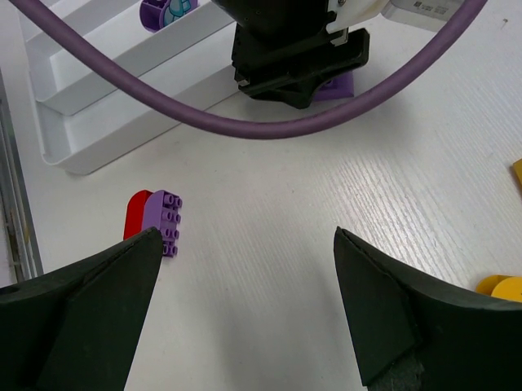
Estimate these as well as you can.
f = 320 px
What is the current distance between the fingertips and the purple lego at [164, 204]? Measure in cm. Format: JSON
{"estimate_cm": 18.2}

